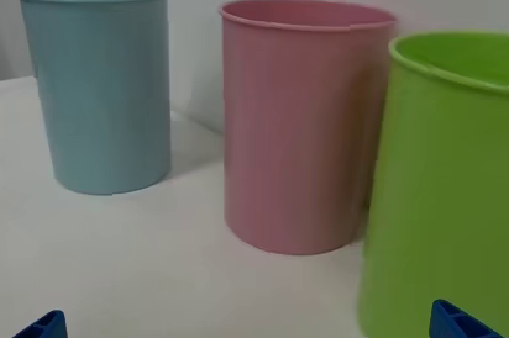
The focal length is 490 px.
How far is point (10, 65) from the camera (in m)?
1.391
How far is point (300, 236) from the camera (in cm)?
47.2
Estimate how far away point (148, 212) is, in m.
0.545
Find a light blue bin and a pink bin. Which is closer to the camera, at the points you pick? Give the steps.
Light blue bin: pixel (100, 88), depth ≈ 51.4 cm
Pink bin: pixel (302, 141), depth ≈ 42.2 cm
Compare the depths: 42.2 < 51.4
Closer: pink bin
